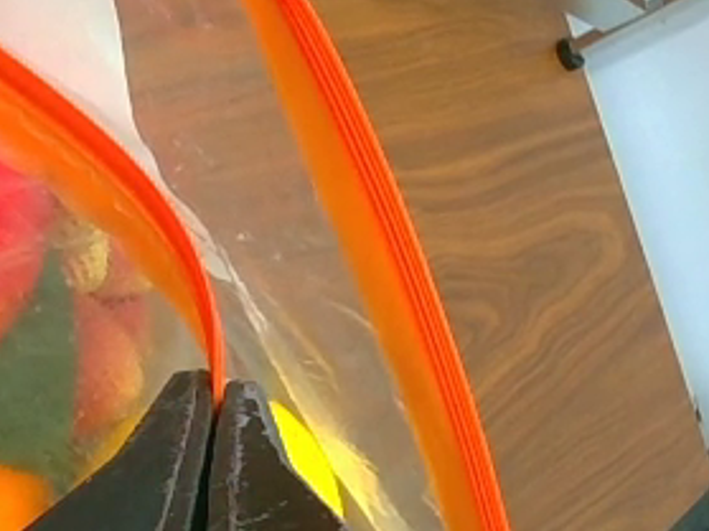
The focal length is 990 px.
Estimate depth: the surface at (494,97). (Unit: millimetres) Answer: The surface at (494,97) sits about 612mm away.
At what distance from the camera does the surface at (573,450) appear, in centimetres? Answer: About 59.0cm from the camera.
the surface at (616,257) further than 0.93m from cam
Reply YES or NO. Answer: NO
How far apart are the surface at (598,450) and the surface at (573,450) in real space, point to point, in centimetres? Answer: ~2.8cm
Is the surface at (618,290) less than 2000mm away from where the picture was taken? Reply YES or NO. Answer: YES
